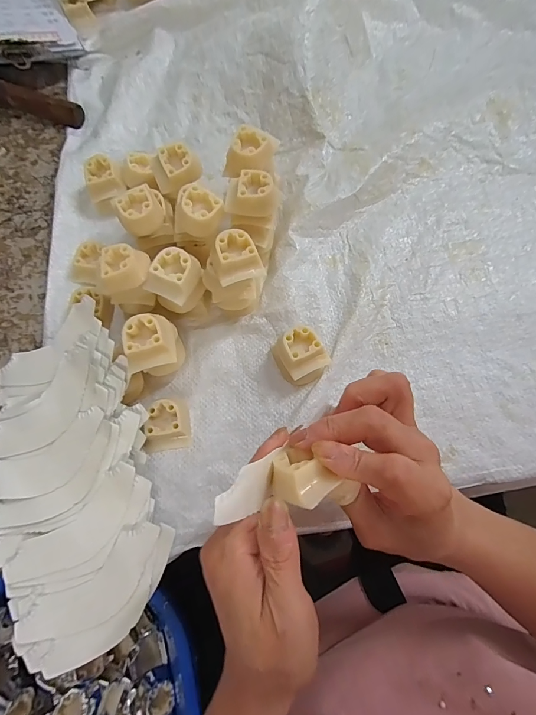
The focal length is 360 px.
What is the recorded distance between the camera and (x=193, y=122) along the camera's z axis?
1.351ft

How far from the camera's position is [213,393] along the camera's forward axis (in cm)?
32.1

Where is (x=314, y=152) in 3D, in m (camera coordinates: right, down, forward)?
(0.051, -0.224, 0.390)

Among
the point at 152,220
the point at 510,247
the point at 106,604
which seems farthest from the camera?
the point at 510,247

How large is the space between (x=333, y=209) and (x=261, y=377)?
191 mm

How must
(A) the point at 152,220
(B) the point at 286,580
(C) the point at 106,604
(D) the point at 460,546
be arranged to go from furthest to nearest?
(A) the point at 152,220 > (C) the point at 106,604 > (D) the point at 460,546 > (B) the point at 286,580

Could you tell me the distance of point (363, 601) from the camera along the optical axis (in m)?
0.337

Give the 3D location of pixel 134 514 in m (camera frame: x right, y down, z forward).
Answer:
(-0.104, 0.122, 0.277)

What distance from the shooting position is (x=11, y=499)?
0.904 ft

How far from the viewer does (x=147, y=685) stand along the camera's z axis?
1.224 feet

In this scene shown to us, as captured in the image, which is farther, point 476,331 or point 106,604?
point 476,331

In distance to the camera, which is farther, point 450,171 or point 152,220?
point 450,171

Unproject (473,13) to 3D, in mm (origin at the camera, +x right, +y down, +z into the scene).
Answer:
(272, -455, 470)

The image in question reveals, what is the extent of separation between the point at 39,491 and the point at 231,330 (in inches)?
7.97

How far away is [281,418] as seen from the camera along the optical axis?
0.314 metres

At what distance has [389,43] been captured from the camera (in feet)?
1.525

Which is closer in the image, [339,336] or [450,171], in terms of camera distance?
[339,336]

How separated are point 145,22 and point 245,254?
1.246ft

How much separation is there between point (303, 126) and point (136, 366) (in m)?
0.320

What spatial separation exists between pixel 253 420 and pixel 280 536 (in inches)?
5.81

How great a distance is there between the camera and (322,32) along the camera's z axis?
1.323ft

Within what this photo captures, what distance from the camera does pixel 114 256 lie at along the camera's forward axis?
0.300 m

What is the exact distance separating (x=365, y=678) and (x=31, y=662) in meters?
0.241
